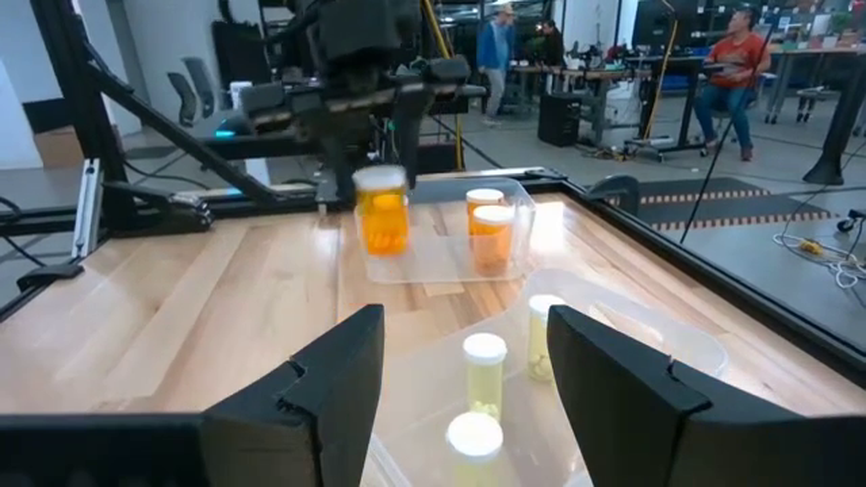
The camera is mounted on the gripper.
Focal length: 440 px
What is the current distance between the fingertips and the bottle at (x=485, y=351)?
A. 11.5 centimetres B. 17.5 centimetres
B

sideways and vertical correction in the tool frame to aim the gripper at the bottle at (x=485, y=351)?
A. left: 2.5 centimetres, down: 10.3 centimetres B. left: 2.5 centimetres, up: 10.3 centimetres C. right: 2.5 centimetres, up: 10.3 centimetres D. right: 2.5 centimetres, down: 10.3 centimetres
D

